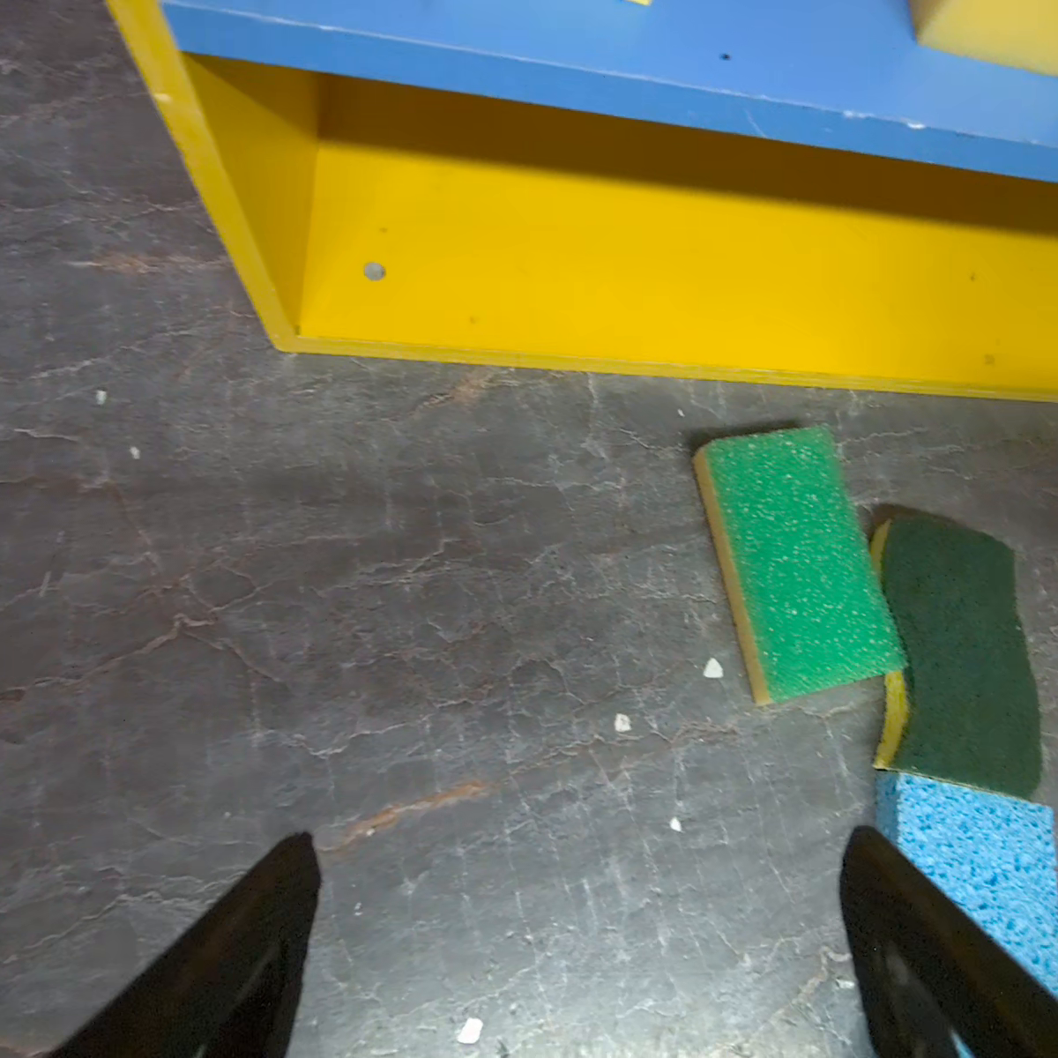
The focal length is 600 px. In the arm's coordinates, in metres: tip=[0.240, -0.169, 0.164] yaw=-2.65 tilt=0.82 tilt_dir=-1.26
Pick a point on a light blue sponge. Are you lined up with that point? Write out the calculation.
Light blue sponge: at (976, 839)
Spot straight below the gripper: (501, 798)
Offset right in the picture ≈ 0.199 m
Offset up in the picture ≈ -0.019 m
Picture right, in the arm's axes = (cos(yaw), sin(yaw)) = (cos(-2.65), sin(-2.65)) = (-0.882, -0.472)
Picture up, in the arm's axes = (-sin(yaw), cos(yaw)) = (0.472, -0.882)
Move = offset right * picture right + offset up * picture up = 0.199 * (-0.882, -0.472) + (-0.019) * (0.472, -0.882) = (-0.184, -0.077) m
Goal = tip + move = (0.240, -0.169) + (-0.184, -0.077) = (0.056, -0.246) m
Distance to move = sqrt((-0.184)^2 + (-0.077)^2) = 0.199 m
Lined up (within 0.02 m)? 0.199 >= 0.02, so no
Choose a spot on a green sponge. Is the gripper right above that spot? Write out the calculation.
Green sponge: at (817, 637)
Spot straight below the gripper: (501, 798)
Offset right in the picture ≈ 0.133 m
Offset up in the picture ≈ 0.059 m
Picture right, in the arm's axes = (cos(yaw), sin(yaw)) = (cos(-2.65), sin(-2.65)) = (-0.882, -0.472)
Picture up, in the arm's axes = (-sin(yaw), cos(yaw)) = (0.472, -0.882)
Move = offset right * picture right + offset up * picture up = 0.133 * (-0.882, -0.472) + 0.059 * (0.472, -0.882) = (-0.089, -0.115) m
Goal = tip + move = (0.240, -0.169) + (-0.089, -0.115) = (0.151, -0.284) m
Distance to move = sqrt((-0.089)^2 + (-0.115)^2) = 0.145 m
Lined up (within 0.02 m)? 0.145 >= 0.02, so no
